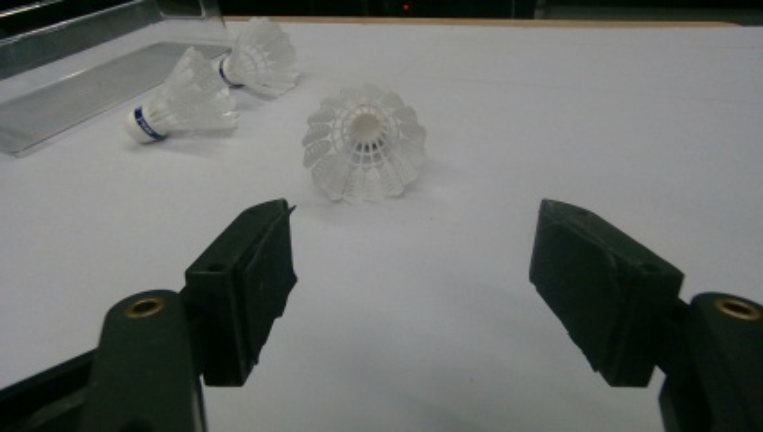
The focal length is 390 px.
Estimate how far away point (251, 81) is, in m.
0.35
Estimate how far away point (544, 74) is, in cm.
32.3
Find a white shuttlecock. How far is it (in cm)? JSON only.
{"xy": [366, 134], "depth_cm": 21.2}
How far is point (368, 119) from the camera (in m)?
0.21
